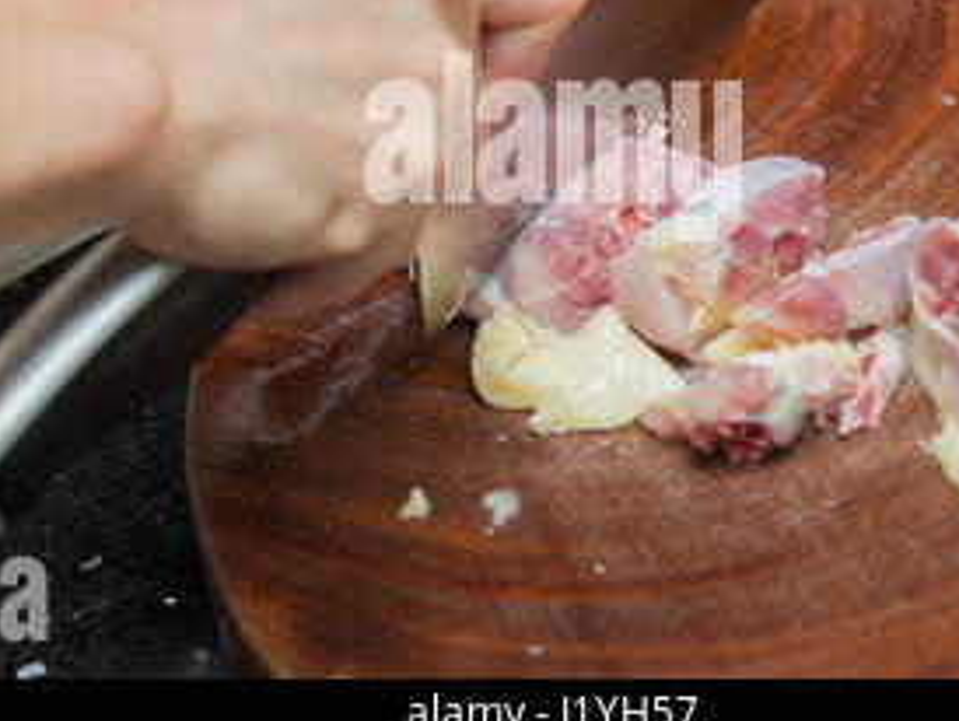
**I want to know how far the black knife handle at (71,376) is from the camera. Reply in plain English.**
50.4 centimeters or so.

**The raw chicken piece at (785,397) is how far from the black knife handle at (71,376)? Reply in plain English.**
approx 16.1 centimeters

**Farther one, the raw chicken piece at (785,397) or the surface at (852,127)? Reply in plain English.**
The farther one is the surface at (852,127).

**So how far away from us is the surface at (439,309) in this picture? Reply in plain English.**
Maybe 60.7 centimeters.

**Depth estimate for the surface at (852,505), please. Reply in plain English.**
That's 57.5 centimeters.

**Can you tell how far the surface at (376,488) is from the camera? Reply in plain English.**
58.1 centimeters, roughly.

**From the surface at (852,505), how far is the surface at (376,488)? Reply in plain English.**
10.5 centimeters

